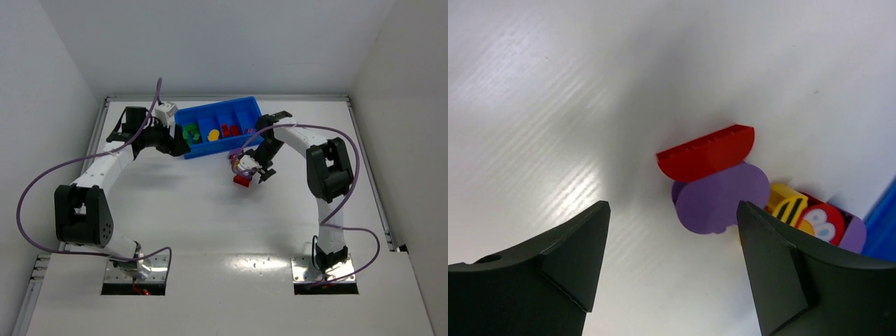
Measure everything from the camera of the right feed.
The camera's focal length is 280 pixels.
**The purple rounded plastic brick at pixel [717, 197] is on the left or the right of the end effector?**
My answer: right.

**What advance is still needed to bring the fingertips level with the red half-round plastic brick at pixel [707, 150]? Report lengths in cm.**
I'd say 4 cm.

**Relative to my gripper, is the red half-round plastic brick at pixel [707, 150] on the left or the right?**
Hmm, right.

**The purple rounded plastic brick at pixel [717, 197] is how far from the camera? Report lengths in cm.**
18 cm.

